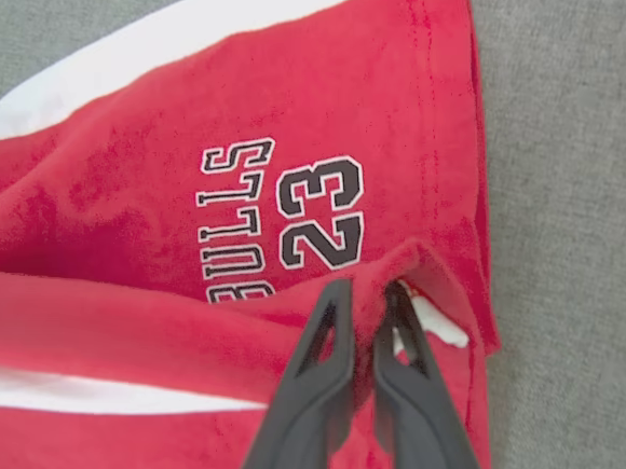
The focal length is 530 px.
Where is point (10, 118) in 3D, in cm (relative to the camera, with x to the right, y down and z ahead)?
(-12.9, -5.0, 23.4)

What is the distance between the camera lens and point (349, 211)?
169mm

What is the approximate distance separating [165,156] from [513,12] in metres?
0.13

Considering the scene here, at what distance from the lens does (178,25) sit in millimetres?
209

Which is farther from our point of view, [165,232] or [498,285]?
[165,232]

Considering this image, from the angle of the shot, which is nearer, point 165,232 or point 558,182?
point 558,182

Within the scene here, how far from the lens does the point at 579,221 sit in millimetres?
156

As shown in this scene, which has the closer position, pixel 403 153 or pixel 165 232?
pixel 403 153

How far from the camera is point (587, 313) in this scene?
155 mm

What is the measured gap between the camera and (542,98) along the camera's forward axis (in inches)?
6.34

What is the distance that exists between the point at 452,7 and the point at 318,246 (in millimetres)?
90

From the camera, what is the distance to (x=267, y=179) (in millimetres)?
181

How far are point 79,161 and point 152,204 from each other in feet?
0.10

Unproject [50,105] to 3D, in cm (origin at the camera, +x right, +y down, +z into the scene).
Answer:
(-10.8, -5.3, 22.5)

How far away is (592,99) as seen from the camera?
0.510ft

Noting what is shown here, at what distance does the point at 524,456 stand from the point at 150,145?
0.17 m

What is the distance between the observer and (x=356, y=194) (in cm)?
16.9

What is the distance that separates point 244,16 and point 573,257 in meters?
0.14

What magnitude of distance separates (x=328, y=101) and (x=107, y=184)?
0.09 metres

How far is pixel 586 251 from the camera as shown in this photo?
0.15 metres

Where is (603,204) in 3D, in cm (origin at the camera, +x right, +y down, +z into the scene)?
(8.8, -0.9, 15.3)
